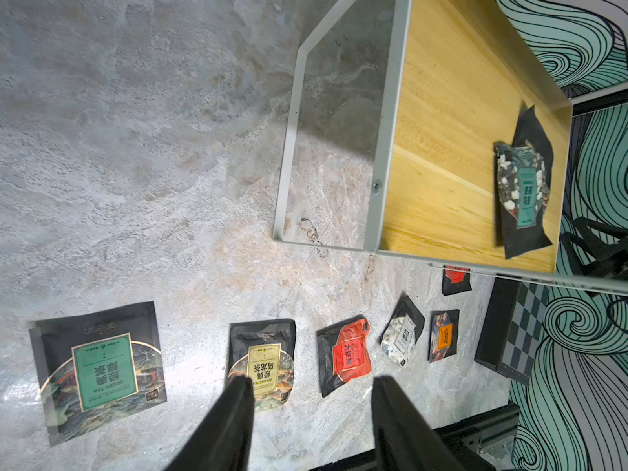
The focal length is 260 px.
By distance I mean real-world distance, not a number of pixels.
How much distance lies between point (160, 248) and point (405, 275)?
335 millimetres

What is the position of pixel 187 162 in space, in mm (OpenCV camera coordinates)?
(-117, -63, 244)

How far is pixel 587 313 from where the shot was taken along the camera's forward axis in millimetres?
611

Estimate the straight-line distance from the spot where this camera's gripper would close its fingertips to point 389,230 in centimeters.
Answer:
9.4

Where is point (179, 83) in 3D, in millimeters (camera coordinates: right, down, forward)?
(-120, -127, 238)

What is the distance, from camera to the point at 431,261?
0.179 metres

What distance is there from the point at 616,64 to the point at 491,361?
2.131 feet

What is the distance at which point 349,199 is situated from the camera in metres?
0.347

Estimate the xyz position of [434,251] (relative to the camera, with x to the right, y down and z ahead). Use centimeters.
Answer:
(8.2, 1.0, 18.1)

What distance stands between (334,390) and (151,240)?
0.914ft

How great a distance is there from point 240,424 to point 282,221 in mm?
229

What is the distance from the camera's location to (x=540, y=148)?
0.260 meters

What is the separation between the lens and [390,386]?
8.7 cm

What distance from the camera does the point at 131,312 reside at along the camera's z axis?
0.737 ft

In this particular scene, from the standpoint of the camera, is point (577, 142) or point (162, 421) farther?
point (577, 142)

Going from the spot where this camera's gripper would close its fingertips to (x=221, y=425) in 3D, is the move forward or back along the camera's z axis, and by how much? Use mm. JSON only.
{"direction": "back", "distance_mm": 26}

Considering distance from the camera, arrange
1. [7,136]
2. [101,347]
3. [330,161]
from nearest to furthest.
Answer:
[7,136], [101,347], [330,161]

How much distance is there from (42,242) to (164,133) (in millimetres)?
119

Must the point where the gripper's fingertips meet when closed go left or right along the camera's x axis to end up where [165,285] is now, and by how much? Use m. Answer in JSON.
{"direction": "left", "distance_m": 0.134}

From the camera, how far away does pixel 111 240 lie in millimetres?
217

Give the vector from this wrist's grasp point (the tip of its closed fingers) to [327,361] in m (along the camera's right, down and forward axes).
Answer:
(0.017, 0.098, 0.239)

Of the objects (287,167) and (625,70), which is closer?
(287,167)

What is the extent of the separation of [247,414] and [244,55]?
294 millimetres

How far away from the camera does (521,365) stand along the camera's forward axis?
22.57 inches

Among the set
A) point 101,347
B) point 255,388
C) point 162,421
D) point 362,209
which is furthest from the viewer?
point 362,209

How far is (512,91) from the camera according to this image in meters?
0.233

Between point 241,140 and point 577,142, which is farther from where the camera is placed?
point 577,142
